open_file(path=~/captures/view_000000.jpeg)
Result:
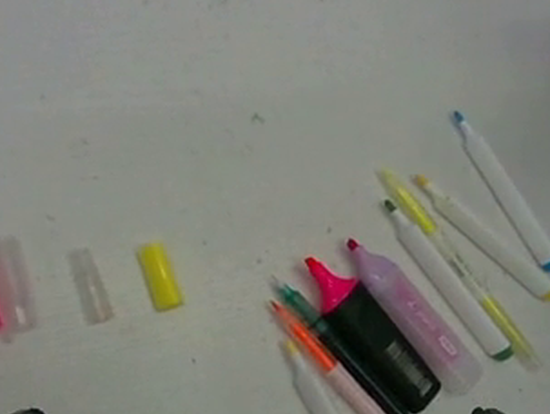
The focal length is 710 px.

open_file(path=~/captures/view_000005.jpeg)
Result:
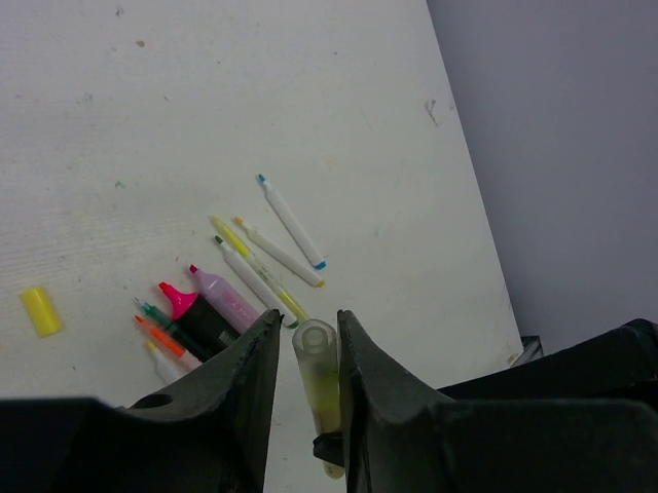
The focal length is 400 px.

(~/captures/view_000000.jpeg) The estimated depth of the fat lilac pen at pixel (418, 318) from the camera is 36.4 cm.
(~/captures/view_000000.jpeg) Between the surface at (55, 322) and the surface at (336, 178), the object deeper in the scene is the surface at (336, 178).
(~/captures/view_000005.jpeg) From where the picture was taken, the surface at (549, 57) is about 63.4 cm away.
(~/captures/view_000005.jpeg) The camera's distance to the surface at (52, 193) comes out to 26.8 cm.
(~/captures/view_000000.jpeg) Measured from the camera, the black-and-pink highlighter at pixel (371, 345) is 35.0 cm away.
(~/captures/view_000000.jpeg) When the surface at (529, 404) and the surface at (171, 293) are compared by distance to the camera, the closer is the surface at (171, 293).
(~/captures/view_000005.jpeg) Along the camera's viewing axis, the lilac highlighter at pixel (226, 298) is 32.7 cm out.
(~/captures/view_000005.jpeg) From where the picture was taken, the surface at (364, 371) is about 8.9 cm away.
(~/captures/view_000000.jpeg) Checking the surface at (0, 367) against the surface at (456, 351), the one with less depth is the surface at (0, 367).
